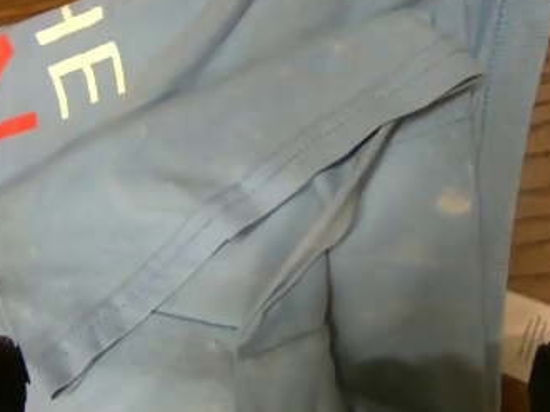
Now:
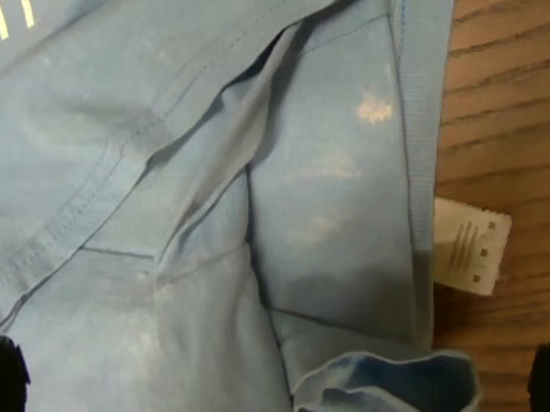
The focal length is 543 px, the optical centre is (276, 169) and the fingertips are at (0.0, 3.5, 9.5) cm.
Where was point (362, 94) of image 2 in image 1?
[443, 188]
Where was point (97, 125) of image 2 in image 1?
[185, 195]
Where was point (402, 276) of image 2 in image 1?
[474, 365]
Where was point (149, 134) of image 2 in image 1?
[237, 208]
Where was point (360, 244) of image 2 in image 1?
[434, 330]
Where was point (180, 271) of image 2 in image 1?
[263, 345]
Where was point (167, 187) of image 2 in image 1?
[245, 260]
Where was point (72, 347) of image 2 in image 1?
[137, 411]
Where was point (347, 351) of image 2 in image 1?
out of view
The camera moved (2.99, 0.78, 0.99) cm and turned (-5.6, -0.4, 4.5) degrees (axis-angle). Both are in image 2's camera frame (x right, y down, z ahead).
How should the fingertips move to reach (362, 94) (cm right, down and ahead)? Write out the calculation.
Match in image 1: (443, 188)
Lens distortion: small
With the camera's turn undone = (443, 188) rotated by (5.6, 0.4, -4.5) degrees = (446, 122)
Shift in x = 446 - 362 = 84 px
Pixels from centre = 446 - 276 = 170 px
Depth = (focal length * move right - pixels from centre * move ahead) / shift = (543 * 2.99 - 170 * 0.99) / 84 = (1623.57 - 168.3) / 84 = 1455.27 / 84 = 17.3 cm
Right of the camera = (x - centre x) * depth / focal length = (362 - 276) * 17.3 / 543 = 2.7 cm
Down from the camera = (y - centre y) * depth / focal length = (94 - 169) * 17.3 / 543 = -2.4 cm
Offset = (right, down, depth) - fingertips = (2.7, -2.4, 17.3) - (0.0, 3.5, 9.5) = (2.7, -5.9, 7.8) cm
Between the fingers? no
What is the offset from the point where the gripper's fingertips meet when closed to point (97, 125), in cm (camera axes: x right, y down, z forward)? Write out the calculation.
Match in image 1: (185, 195)
Lens distortion: small
With the camera's turn undone = (185, 195) rotated by (5.6, 0.4, -4.5) degrees = (189, 149)
Shift in x = 189 - 97 = 92 px
Pixels from centre = 189 - 276 = -87 px
Depth = (focal length * move right - pixels from centre * move ahead) / shift = (543 * 2.99 - (-87) * 0.99) / 92 = (1623.57 - (-86.13)) / 92 = 1709.7 / 92 = 18.6 cm
Right of the camera = (x - centre x) * depth / focal length = (97 - 276) * 18.6 / 543 = -6.1 cm
Down from the camera = (y - centre y) * depth / focal length = (125 - 169) * 18.6 / 543 = -1.5 cm
Offset = (right, down, depth) - fingertips = (-6.1, -1.5, 18.6) - (0.0, 3.5, 9.5) = (-6.1, -5.0, 9.1) cm
Between the fingers? no
